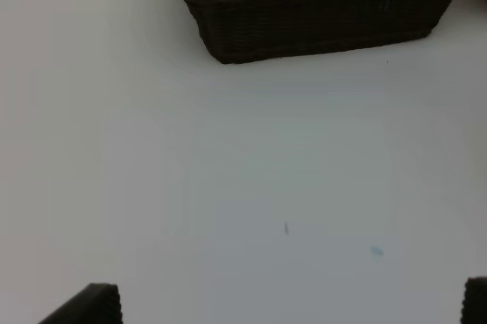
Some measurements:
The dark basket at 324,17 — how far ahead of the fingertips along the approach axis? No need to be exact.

16 inches

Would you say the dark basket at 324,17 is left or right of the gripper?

Right

